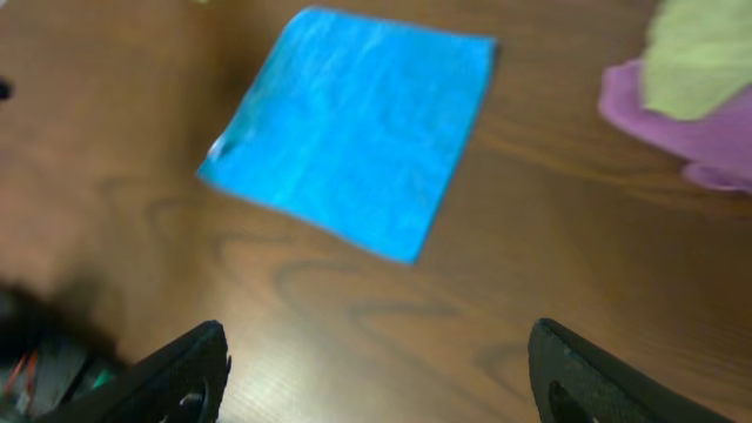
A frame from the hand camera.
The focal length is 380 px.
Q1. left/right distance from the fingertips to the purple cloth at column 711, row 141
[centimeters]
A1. Right by 31cm

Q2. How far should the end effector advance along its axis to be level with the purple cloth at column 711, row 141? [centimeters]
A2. Around 28cm

